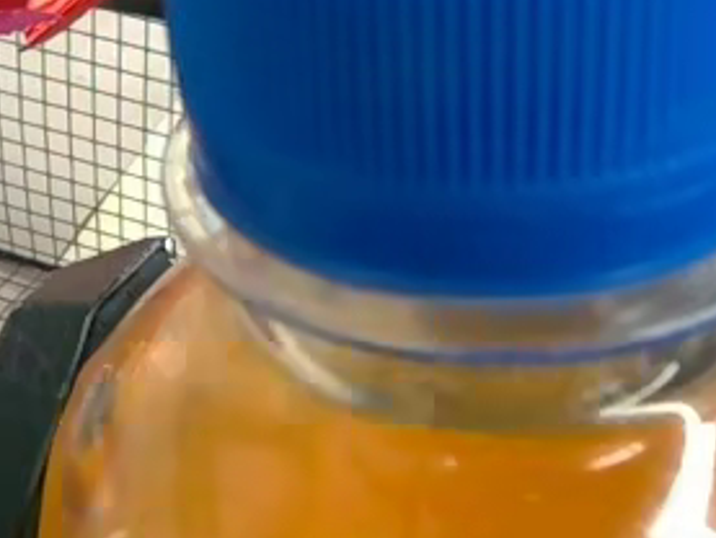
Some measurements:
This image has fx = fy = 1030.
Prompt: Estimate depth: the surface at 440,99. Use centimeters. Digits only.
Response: 5.3

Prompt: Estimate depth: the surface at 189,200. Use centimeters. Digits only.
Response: 6.5

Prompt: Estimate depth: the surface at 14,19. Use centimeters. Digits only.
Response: 22.7

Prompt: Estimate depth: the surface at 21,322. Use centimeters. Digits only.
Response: 7.8

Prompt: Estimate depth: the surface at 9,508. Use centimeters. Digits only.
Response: 6.5

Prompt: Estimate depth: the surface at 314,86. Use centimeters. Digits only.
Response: 5.5

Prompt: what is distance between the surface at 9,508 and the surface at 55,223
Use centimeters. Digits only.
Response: 49.7

